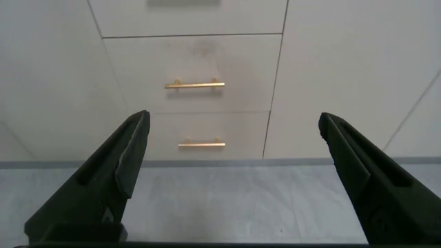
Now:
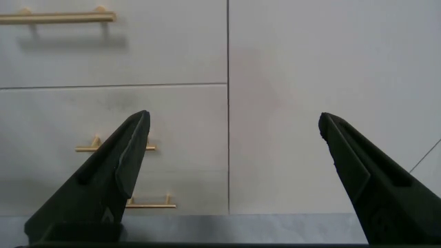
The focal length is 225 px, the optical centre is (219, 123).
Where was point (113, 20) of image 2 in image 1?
out of view
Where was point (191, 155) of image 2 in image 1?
[246, 98]
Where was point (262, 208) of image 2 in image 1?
[287, 156]
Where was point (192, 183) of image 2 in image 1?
[240, 127]
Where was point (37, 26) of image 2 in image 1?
out of view
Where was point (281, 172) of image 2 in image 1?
[308, 117]
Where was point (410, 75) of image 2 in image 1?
[402, 31]
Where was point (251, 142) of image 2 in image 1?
[291, 87]
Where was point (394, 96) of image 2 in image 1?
[392, 48]
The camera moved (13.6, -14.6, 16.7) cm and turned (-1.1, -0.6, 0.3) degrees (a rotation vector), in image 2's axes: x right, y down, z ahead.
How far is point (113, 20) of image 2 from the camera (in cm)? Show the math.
Match in image 1: out of view, so can't triangulate
Depth ≈ 24.3 cm
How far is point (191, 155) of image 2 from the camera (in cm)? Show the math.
Match in image 1: (246, 98)
Lens distortion: small
With the camera's turn undone = (246, 98) rotated by (1.1, 0.6, -0.3) degrees = (248, 93)
Disparity in y = 93 − 155 = -62 px
Pixels from centre = 93 − 123 = -30 px
Depth = (focal length × move down − pixels from centre × move ahead) / disparity = (225 × (-14.6) − (-30) × 16.7) / (-62) = (-3285 − (-501)) / (-62) = -2784 / (-62) = 44.9 cm
